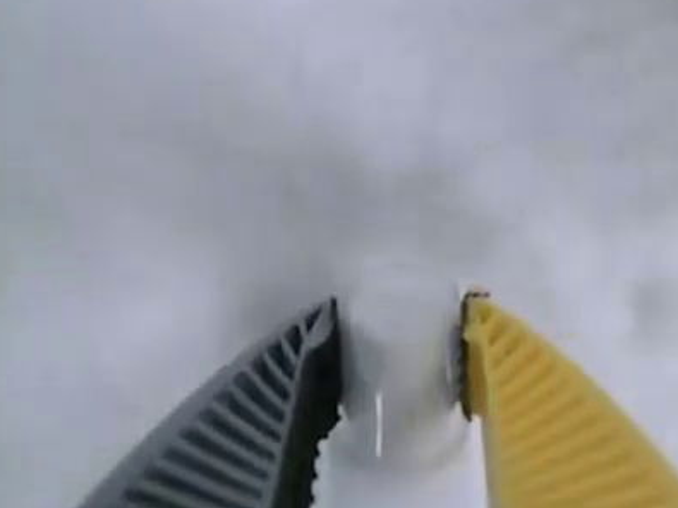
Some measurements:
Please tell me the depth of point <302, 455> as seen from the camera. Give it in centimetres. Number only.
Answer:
10.2
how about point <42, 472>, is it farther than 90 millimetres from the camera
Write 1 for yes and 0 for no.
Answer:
1
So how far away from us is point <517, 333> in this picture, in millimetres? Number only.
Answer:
117
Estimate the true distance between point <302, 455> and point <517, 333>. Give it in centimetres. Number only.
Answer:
3.7
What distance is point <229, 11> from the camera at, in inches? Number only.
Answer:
5.4
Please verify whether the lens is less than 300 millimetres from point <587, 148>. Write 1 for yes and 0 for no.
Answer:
1
